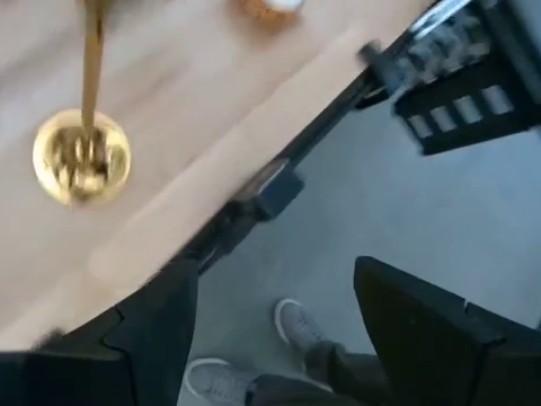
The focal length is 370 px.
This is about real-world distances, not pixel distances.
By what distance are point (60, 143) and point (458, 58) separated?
1.868 ft

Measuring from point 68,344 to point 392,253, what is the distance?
5.191 ft

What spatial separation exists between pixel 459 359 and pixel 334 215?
135.9 centimetres

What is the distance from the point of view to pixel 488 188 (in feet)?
6.25

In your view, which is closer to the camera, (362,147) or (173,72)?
(173,72)

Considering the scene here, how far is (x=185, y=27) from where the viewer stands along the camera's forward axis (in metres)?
0.31

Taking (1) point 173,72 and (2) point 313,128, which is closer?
(1) point 173,72

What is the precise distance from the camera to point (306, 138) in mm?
359

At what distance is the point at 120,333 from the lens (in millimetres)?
61

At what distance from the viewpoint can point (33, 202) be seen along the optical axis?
0.24 m

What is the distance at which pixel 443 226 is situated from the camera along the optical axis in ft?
5.61

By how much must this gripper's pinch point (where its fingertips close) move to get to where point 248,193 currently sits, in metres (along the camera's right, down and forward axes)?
(-0.018, -0.027, 0.163)

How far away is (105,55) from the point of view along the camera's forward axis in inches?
10.70

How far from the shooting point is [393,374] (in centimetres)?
8.8

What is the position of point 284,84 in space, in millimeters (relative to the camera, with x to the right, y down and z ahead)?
(13, -114, 354)

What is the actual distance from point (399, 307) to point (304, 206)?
4.157ft

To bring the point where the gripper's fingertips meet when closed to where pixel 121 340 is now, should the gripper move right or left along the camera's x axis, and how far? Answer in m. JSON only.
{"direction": "left", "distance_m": 0.026}

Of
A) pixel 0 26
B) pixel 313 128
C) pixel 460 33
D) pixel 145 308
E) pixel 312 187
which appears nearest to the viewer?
pixel 145 308

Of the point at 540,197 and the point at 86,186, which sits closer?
the point at 86,186

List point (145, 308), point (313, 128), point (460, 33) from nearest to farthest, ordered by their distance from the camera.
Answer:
point (145, 308), point (313, 128), point (460, 33)

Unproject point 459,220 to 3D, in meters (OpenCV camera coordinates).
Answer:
(0.873, 0.082, 1.767)

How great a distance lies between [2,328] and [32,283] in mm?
32

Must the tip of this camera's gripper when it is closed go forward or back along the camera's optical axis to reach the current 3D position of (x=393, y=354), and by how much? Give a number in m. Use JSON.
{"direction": "back", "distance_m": 0.023}

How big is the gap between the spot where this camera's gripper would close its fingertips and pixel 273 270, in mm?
1162

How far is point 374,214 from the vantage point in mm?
1513

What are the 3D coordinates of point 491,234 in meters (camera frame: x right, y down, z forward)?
(1.084, 0.153, 1.878)

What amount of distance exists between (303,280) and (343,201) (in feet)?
1.14
